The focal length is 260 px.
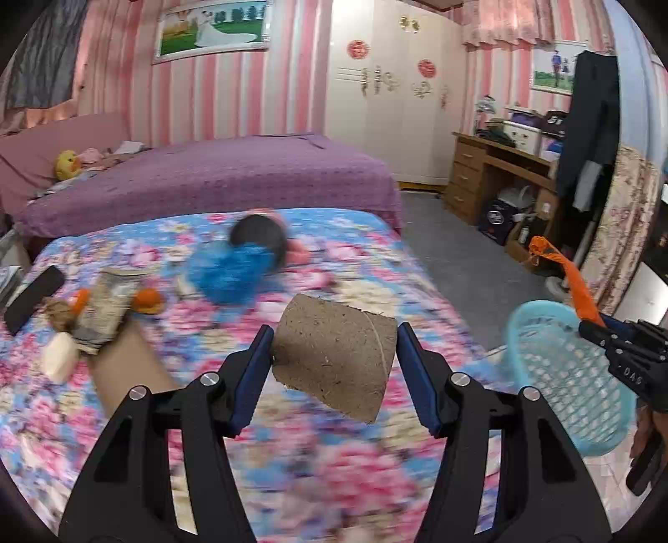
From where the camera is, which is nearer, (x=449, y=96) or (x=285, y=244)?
(x=285, y=244)

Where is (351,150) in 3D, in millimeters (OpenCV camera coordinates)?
(103, -661, 1373)

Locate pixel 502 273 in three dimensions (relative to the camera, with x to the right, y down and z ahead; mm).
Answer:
(1029, 48, 1331)

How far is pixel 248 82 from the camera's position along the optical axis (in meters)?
2.142

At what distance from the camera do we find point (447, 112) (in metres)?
2.250

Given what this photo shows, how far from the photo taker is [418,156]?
96.93 inches

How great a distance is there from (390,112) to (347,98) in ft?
1.511

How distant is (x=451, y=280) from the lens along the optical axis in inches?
48.98

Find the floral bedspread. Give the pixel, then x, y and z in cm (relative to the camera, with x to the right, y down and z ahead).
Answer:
[355, 480], at (1.4, 14.1, 12.6)

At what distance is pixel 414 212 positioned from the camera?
81.67 inches

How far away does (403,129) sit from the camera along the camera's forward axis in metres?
2.271

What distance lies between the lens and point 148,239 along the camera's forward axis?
343 mm

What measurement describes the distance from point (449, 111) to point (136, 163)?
2.936 metres

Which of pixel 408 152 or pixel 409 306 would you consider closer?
pixel 409 306

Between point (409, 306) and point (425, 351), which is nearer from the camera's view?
point (425, 351)

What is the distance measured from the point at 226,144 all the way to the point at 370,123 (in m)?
1.341

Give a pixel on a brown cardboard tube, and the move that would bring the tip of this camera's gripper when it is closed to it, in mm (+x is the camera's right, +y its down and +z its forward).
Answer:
[334, 359], offset (1, 5, -26)

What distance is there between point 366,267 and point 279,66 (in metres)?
2.877

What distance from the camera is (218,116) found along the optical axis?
2259mm
